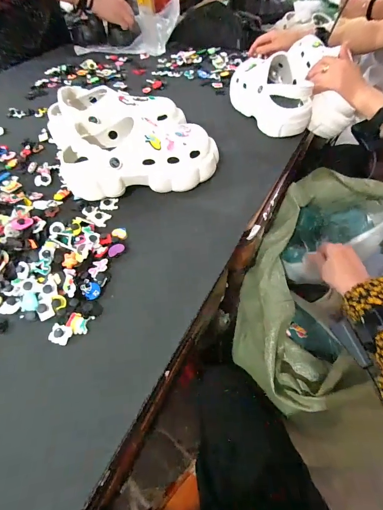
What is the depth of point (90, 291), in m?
0.372
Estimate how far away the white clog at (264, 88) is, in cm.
63.2
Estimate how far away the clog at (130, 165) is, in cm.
49.0
